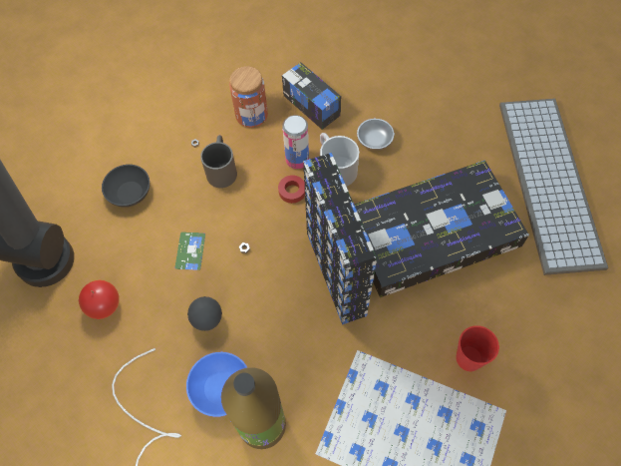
A string stretched from the point at (35, 203) to the bowl seen at (211, 381) would measure two feet.
The depth of the box seen at (439, 227) is four feet.
The point at (567, 315) appears at a camera distance of four feet.
The point at (324, 446) lies at roughly four feet from the camera.
Ranking the point at (511, 113) and the point at (268, 434) by depth, the farther comes out as the point at (511, 113).
Measured from the camera, the ball seen at (204, 313) is four feet away.
Seen from the camera, of the point at (450, 402) and the point at (35, 203) the further one is the point at (35, 203).
From the lens, the point at (556, 268) is about four feet away.
